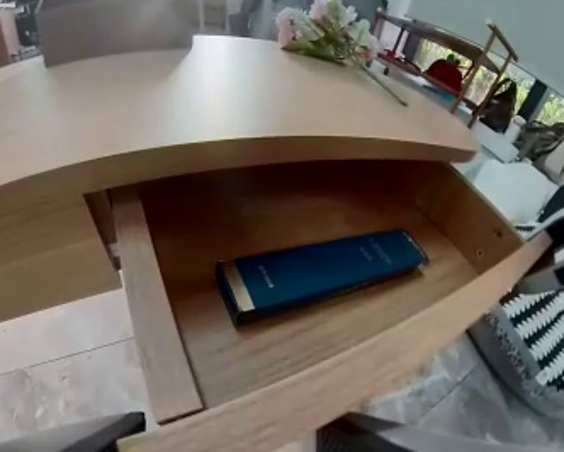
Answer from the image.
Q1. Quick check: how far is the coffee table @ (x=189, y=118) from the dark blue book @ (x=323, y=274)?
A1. 4.7 inches

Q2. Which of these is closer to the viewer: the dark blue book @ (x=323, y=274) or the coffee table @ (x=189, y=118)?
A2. The coffee table

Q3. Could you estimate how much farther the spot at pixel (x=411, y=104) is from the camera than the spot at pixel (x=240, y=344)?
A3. 7.0 inches

